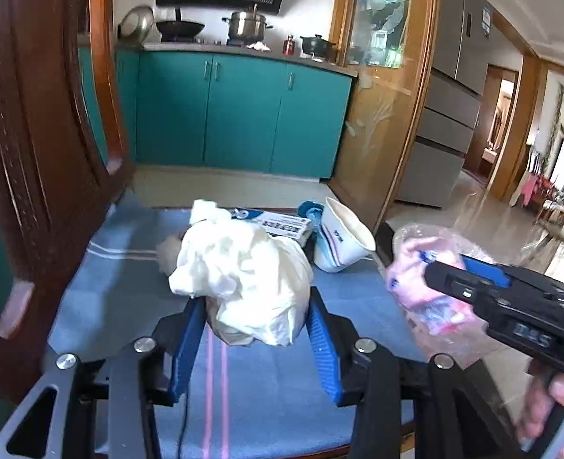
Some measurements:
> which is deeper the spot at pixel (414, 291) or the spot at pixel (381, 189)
The spot at pixel (381, 189) is the farther one.
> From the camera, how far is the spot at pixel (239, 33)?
The camera is 135.4 centimetres from the spot at pixel (239, 33).
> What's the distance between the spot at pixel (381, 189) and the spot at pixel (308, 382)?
My estimate is 117.5 centimetres.
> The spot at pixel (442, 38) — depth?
That's 119.7 centimetres.
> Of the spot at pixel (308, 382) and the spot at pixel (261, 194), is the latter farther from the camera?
Yes
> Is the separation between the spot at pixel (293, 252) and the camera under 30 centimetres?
Yes
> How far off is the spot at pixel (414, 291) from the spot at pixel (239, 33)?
I'd say 175.5 centimetres.
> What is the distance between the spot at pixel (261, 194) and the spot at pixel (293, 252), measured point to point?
Close to 144.2 centimetres.
